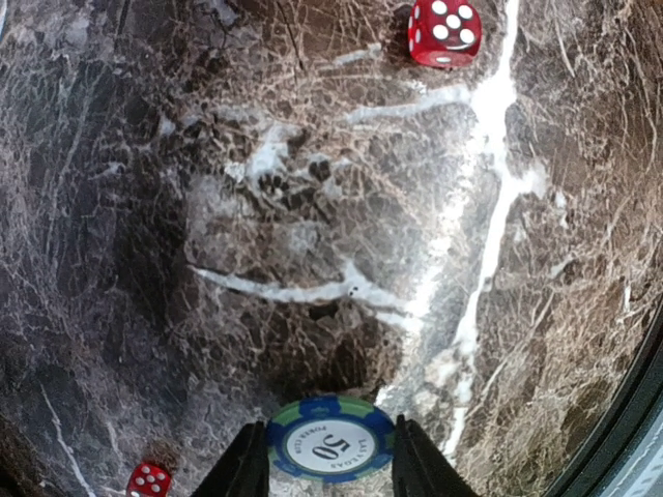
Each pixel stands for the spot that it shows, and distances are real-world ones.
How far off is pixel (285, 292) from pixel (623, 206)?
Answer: 122 mm.
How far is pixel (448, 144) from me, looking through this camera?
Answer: 92 mm.
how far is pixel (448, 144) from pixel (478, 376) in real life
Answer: 77 mm.
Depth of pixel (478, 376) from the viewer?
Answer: 109 mm.
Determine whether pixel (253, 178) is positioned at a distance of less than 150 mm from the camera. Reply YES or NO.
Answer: YES.
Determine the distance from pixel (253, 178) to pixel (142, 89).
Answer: 44 mm.
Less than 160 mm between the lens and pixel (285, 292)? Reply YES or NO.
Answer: YES.
